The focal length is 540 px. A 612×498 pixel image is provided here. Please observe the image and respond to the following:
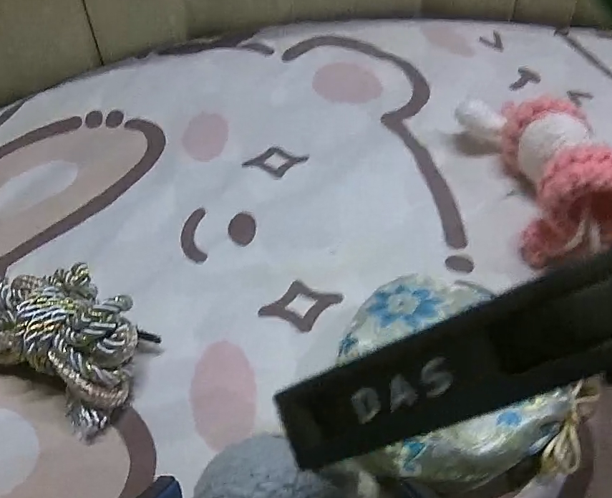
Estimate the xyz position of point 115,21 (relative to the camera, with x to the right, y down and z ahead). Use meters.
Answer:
(-0.138, -0.176, 0.351)

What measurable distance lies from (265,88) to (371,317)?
202 mm

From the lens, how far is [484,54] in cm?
37.8

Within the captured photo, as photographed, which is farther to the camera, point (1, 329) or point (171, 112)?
point (171, 112)

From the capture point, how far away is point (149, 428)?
7.77 inches

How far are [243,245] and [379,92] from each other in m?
0.155

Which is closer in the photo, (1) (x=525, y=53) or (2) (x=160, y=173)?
(2) (x=160, y=173)

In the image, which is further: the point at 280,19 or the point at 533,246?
the point at 280,19

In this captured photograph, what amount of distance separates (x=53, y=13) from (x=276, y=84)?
17.6 cm

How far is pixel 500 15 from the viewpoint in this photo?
0.417 meters

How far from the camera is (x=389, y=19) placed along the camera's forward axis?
40.1 cm

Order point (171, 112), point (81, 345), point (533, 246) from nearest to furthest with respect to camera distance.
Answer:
point (81, 345) → point (533, 246) → point (171, 112)

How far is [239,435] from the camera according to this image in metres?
0.195

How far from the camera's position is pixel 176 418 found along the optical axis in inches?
7.88

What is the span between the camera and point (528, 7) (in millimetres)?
411

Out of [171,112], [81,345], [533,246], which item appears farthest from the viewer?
[171,112]

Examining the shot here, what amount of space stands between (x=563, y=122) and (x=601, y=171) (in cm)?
5.4

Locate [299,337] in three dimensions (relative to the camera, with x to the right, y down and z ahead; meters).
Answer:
(-0.003, 0.038, 0.223)

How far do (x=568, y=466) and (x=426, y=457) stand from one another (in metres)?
0.068

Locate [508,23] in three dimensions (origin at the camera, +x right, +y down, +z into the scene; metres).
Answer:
(0.177, -0.205, 0.410)

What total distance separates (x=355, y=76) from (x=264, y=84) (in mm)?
62

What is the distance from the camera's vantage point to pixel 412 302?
198 millimetres

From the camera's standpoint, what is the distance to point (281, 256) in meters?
0.252
